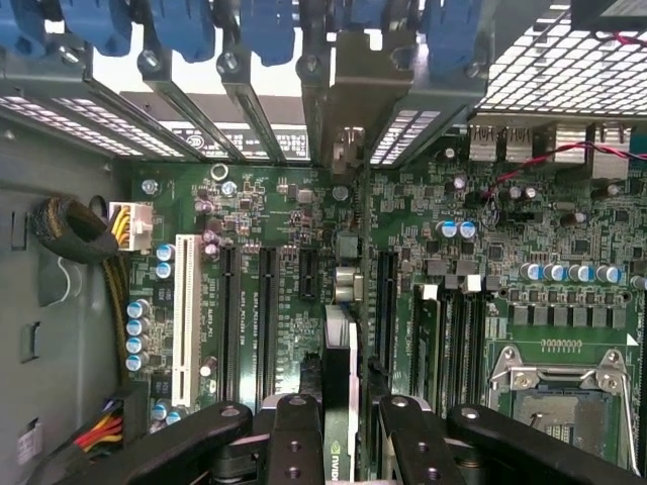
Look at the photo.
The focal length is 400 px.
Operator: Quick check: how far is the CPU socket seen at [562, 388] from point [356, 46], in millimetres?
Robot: 206 mm.
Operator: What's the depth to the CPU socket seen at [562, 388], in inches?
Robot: 8.3 in.
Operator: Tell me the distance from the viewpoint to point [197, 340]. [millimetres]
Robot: 207 mm.
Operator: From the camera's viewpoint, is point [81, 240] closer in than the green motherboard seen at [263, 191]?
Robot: Yes.
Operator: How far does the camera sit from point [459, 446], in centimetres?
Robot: 9.4 cm.
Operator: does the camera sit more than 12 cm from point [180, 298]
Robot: Yes.
